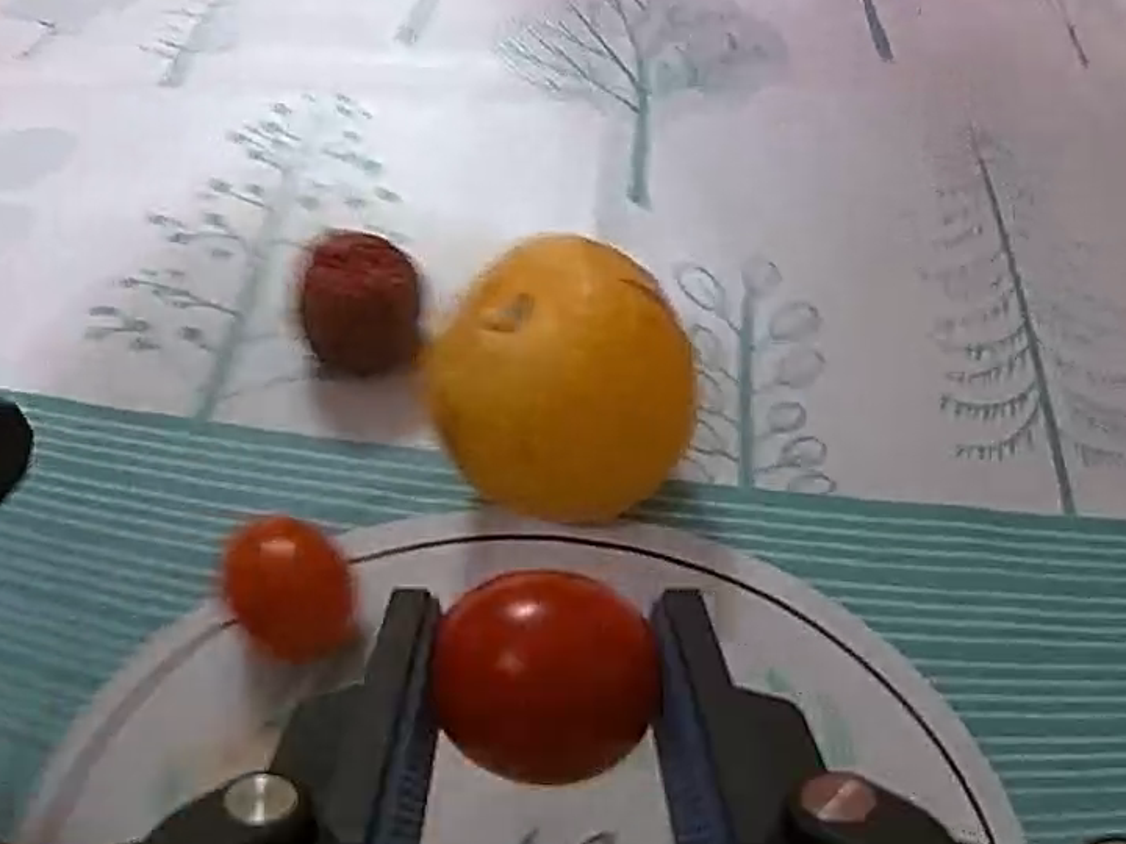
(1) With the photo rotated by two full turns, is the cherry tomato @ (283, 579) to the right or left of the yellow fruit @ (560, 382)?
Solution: Left.
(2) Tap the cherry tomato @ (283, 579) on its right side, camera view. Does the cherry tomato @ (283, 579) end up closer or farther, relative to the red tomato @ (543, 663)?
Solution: Farther.
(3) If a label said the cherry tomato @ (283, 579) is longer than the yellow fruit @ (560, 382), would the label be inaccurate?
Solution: Yes.
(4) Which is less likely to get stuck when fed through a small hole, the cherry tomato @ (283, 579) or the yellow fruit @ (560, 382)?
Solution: The cherry tomato.
